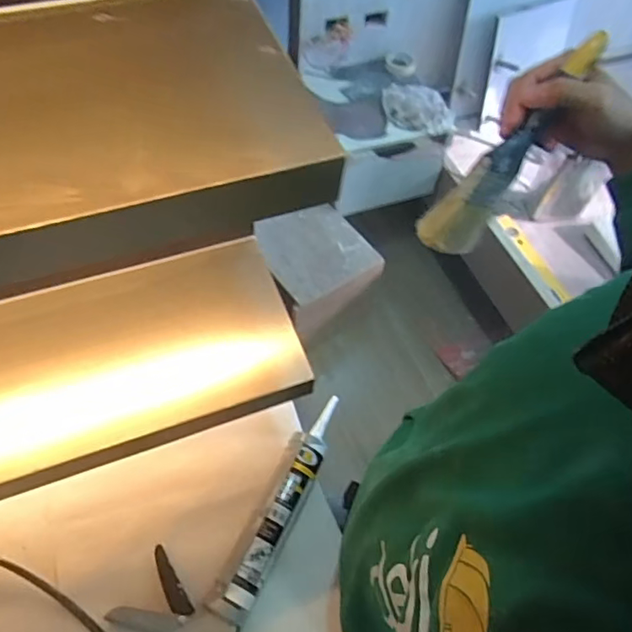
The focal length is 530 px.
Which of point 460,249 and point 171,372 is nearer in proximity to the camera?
point 460,249

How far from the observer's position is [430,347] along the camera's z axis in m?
1.723

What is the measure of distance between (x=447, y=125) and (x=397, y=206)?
1.003ft

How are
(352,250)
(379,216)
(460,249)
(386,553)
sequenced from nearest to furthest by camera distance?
1. (386,553)
2. (460,249)
3. (352,250)
4. (379,216)

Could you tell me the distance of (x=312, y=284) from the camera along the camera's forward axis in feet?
4.950

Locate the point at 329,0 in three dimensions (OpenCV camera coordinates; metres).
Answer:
(0.038, -0.861, 1.457)

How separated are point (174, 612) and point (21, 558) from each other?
7.70 inches

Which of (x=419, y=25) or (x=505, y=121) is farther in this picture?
(x=419, y=25)

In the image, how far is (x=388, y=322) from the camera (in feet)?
5.673

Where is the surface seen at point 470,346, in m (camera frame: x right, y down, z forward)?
(0.483, 0.096, 1.667)

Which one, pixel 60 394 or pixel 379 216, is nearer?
pixel 60 394

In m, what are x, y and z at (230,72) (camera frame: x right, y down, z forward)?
(-0.059, -0.167, 0.367)

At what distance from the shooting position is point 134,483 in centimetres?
70.4

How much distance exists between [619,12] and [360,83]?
841 millimetres

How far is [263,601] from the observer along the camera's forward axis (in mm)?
619

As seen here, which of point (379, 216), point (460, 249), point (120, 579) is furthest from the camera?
point (379, 216)

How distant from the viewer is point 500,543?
0.249m

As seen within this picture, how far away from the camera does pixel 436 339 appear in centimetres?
171.8

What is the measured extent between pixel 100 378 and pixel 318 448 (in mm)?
365

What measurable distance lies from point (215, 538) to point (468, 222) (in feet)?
1.582

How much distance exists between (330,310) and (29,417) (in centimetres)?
105.2

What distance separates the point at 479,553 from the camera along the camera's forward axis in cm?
26.0

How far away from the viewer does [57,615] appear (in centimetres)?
61.9
